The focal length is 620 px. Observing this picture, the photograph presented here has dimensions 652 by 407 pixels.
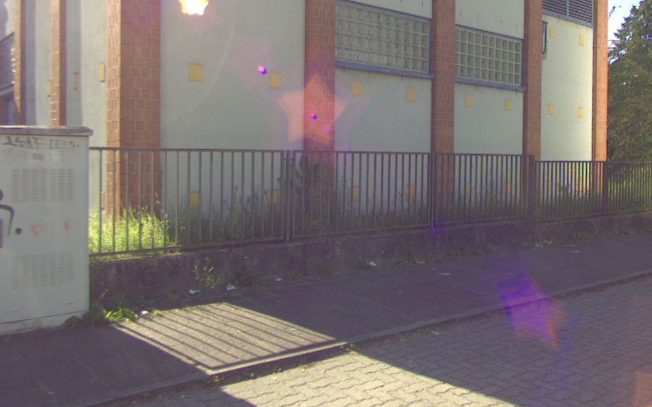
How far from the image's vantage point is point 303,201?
30.2 ft

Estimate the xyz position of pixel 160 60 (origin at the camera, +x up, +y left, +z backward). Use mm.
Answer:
(1725, 2063, -7766)

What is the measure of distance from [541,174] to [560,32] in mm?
3152

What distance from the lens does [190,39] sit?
26.5 feet

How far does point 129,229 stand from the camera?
6572 mm

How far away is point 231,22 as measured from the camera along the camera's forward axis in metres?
8.42

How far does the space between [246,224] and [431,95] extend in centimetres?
477

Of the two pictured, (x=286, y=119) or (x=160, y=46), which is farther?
(x=286, y=119)

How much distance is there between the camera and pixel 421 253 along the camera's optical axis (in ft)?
28.1

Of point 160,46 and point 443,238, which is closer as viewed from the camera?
point 160,46

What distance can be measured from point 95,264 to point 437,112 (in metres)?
6.70

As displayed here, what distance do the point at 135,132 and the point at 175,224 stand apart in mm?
1462

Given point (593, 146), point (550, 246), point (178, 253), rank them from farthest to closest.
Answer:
point (593, 146), point (550, 246), point (178, 253)

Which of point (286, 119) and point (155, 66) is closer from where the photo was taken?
point (155, 66)

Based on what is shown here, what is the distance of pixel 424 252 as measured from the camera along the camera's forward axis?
28.3 ft

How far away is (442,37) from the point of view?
10745 mm

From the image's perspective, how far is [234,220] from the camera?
7028 millimetres

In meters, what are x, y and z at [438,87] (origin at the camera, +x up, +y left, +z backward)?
(1.97, -2.01, -10.77)

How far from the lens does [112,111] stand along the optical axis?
776 centimetres

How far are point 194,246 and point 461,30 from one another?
694 cm

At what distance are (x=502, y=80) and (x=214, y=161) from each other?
645cm

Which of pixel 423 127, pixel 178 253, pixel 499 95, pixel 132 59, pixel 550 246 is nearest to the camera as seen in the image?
pixel 178 253

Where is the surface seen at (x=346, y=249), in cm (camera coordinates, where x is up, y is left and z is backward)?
(-55, -27, -781)
